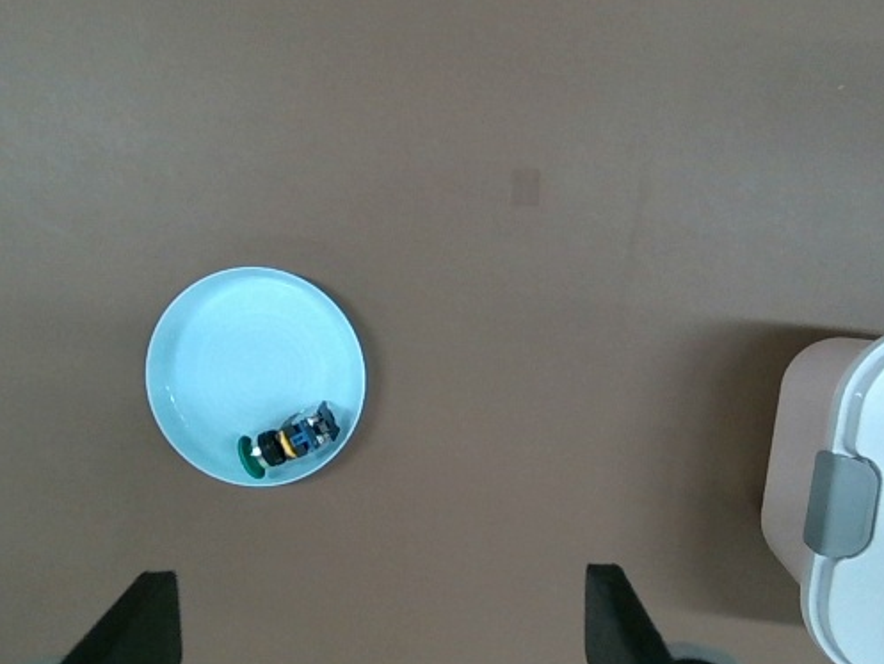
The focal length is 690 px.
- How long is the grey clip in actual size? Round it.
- Around 6 cm, longest side.
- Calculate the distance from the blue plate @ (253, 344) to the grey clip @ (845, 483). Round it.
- Best guess: 45 cm.
